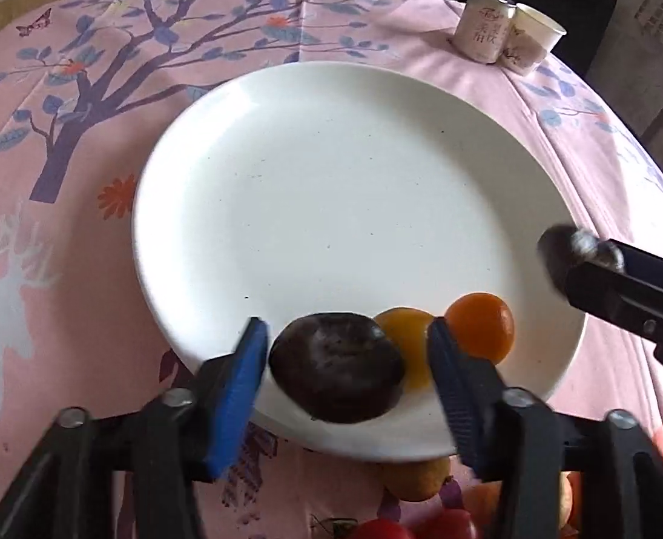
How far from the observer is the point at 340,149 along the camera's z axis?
0.786ft

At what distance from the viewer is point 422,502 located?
0.472ft

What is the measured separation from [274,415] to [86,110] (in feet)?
0.883

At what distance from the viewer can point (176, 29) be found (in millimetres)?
317

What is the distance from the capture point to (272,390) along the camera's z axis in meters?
0.137

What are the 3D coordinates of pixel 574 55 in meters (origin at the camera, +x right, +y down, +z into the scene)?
(0.977, -0.837, 1.072)

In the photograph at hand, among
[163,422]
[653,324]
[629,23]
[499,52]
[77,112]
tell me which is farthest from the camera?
[629,23]

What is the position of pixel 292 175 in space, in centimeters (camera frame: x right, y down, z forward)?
(-2.4, -5.7, 22.1)

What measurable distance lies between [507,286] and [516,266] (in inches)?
0.67

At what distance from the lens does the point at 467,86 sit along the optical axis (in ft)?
1.118

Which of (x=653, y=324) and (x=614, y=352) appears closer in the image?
(x=653, y=324)

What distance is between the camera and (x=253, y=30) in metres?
0.331

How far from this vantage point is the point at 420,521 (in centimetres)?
13.8

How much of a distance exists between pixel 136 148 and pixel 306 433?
0.678 feet

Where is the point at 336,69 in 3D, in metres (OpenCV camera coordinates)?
(0.003, -0.145, 0.244)

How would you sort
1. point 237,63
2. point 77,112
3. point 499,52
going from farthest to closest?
point 499,52, point 237,63, point 77,112

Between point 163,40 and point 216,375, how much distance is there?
14.19 inches

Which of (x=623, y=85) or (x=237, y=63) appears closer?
(x=237, y=63)

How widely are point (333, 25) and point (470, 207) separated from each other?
0.933 ft

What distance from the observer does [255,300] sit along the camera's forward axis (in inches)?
6.93

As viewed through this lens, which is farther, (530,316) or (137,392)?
(530,316)

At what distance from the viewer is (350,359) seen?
4.33 inches

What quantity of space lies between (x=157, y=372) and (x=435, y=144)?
0.772ft
